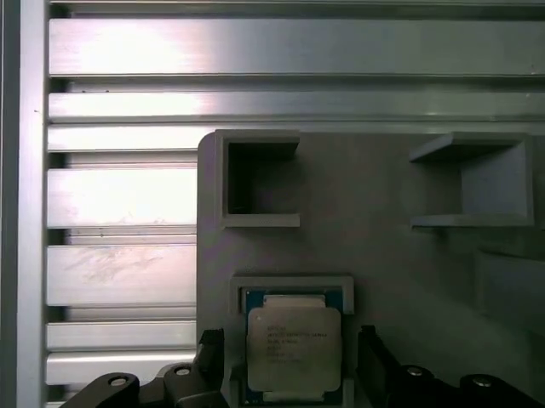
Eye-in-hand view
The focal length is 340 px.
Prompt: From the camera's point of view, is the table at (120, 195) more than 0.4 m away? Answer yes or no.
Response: no

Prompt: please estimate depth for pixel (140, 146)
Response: approximately 17.7 cm

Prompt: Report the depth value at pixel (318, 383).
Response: approximately 15.3 cm

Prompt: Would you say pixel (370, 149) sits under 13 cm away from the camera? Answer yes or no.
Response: no

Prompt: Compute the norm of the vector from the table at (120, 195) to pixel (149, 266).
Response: approximately 4.0 cm

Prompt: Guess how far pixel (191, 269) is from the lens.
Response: approximately 17.4 cm

